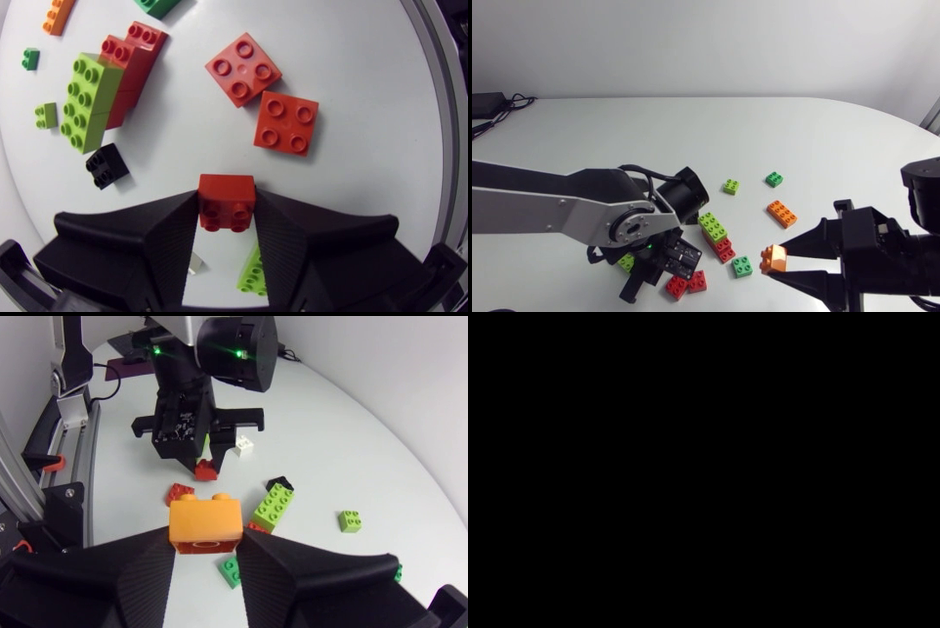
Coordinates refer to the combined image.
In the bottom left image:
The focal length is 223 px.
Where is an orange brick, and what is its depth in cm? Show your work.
Location: (205, 521)
Endpoints: (169, 523), (242, 523)
Size in the image = 242 − 169 = 73 px
Real size ≈ 3.3 cm
Distance from the camera = focal length × real size ÷ size in the image = 223 × 3.3 ÷ 73 = 10.1 cm
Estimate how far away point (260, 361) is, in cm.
15.3
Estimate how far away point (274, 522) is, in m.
0.251
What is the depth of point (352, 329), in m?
0.607
